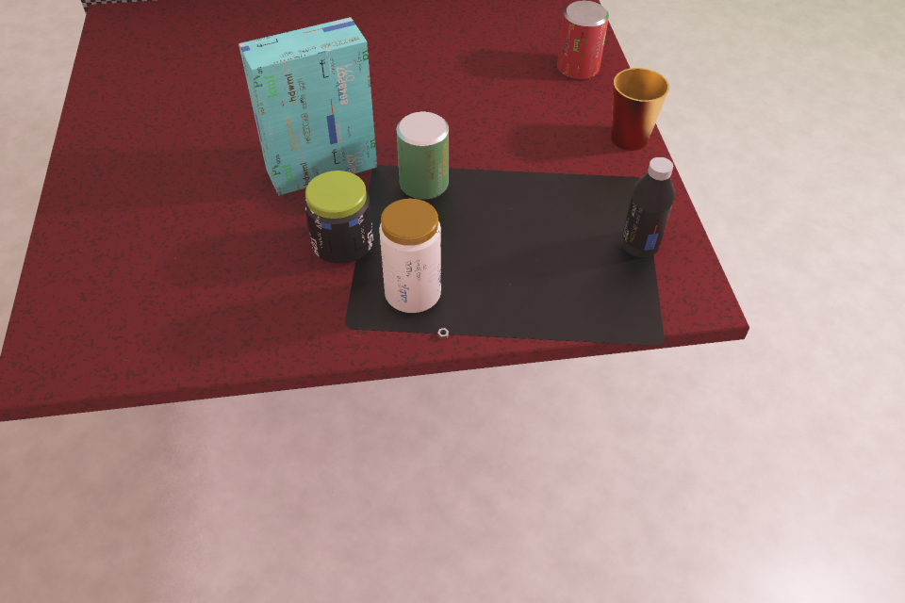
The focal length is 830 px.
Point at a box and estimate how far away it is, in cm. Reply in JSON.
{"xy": [311, 102], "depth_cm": 113.3}
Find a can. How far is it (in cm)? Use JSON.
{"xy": [582, 40], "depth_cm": 135.3}
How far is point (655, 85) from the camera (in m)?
1.269
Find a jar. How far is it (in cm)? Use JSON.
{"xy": [411, 254], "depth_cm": 99.8}
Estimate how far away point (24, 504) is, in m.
1.788
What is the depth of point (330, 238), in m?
1.101
